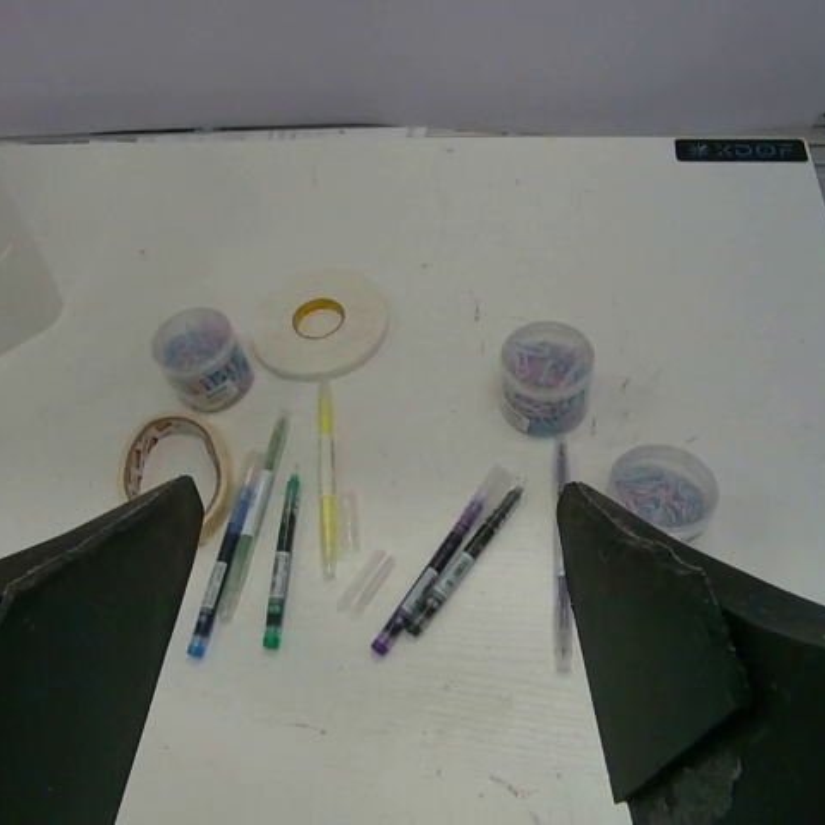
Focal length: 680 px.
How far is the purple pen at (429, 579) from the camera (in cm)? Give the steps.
Actual size ≈ 14.3 cm
Opposite edges: (379, 653), (506, 469)
Size in the image = √((506 − 379)² + (653 − 469)²) = 224 px
Depth = focal length × actual size ÷ size in the image = 680 × 14.3 ÷ 224 = 43.4 cm
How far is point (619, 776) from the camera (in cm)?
11.0
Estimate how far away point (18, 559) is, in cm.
9.7
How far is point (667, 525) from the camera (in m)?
0.365
